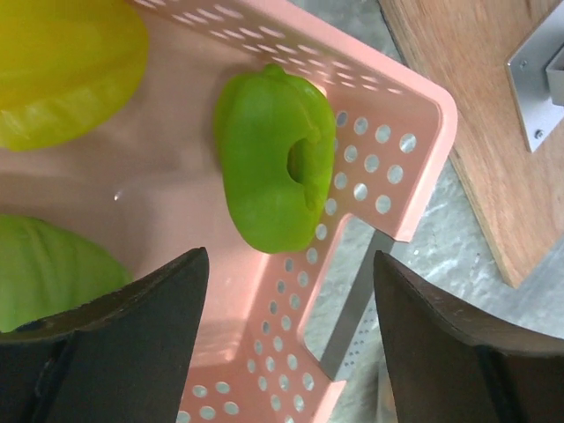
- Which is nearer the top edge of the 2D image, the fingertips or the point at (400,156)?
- The point at (400,156)
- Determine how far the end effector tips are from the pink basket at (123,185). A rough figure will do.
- 89 millimetres
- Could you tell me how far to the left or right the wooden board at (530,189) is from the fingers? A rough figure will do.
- 219 millimetres to the right
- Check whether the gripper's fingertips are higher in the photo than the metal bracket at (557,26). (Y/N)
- N
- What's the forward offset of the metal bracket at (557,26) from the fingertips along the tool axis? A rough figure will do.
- 201 millimetres
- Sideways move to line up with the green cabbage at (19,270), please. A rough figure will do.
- 89 millimetres to the left
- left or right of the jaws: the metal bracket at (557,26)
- Right
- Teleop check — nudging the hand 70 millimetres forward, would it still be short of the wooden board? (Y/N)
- Y
